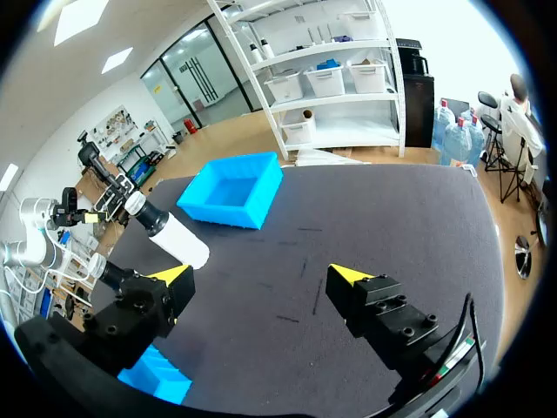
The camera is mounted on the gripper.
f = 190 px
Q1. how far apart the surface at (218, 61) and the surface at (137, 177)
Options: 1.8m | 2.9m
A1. 2.9m

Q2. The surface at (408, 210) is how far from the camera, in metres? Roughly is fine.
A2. 0.3m.

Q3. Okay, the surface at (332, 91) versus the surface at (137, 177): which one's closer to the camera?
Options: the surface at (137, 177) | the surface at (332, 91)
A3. the surface at (332, 91)

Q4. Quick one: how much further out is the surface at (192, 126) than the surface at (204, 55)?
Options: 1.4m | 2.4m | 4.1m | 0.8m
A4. 1.4m

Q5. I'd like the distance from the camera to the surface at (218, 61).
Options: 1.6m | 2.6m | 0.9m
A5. 2.6m

